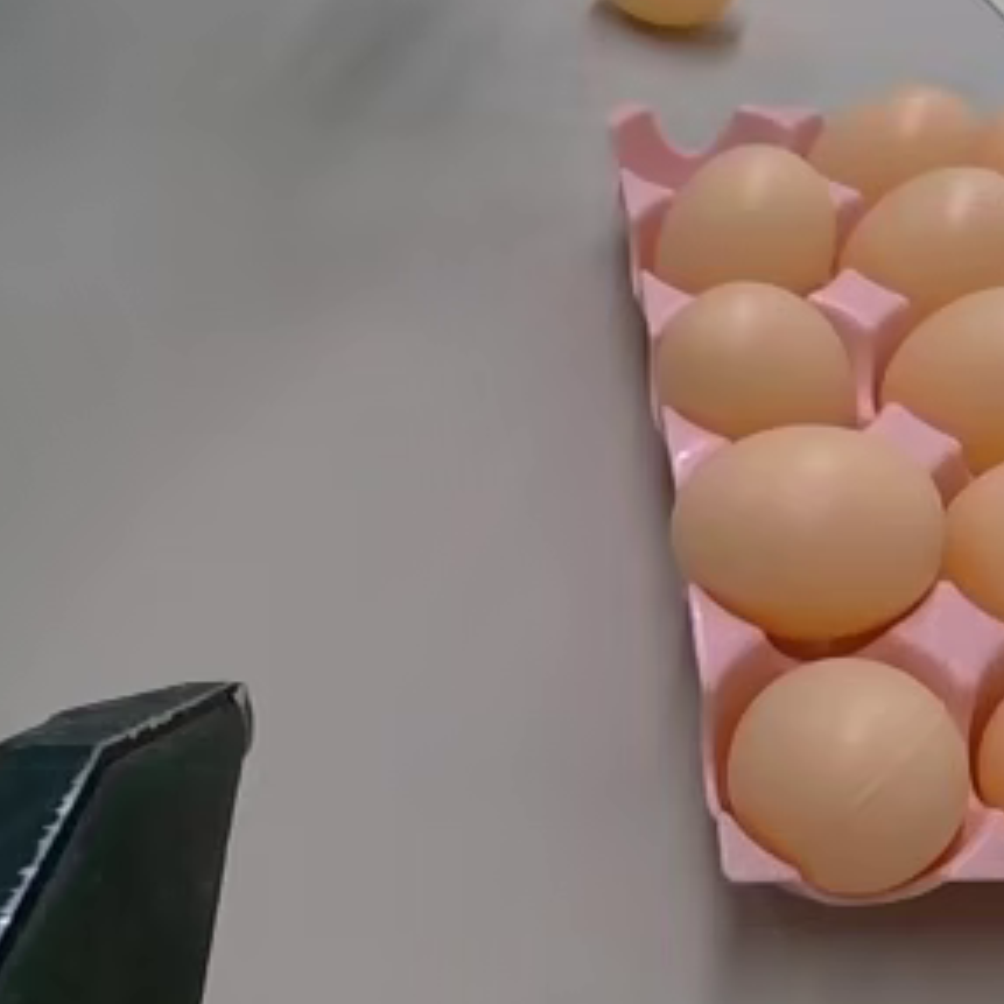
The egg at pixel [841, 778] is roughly 39 millimetres across.
